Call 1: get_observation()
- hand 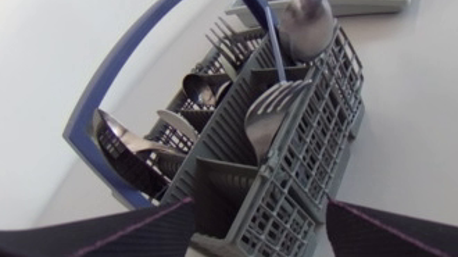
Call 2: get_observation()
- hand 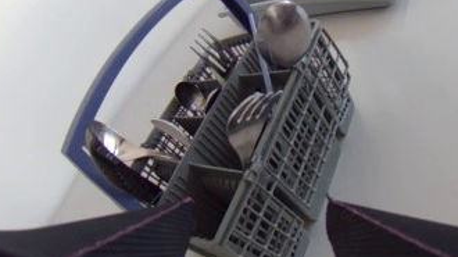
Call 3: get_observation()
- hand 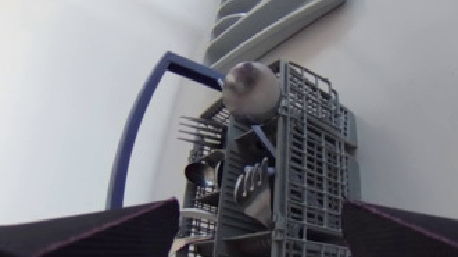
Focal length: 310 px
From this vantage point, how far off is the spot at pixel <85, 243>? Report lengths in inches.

2.1

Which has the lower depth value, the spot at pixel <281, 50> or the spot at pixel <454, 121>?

spot at pixel <454, 121>

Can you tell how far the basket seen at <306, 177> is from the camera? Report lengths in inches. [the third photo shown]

9.2

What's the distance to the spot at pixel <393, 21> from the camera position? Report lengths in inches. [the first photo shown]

15.8

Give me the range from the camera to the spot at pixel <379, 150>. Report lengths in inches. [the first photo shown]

11.3

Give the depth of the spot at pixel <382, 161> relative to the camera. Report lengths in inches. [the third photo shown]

11.1

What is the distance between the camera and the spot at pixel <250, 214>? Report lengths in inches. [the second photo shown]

8.0

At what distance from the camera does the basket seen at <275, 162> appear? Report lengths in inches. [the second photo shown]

8.6

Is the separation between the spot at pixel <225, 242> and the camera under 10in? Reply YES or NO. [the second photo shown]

YES

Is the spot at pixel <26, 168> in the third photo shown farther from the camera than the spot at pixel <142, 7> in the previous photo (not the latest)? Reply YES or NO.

NO

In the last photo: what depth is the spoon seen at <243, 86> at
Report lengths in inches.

8.4

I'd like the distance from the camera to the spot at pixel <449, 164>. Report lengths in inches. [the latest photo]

8.7

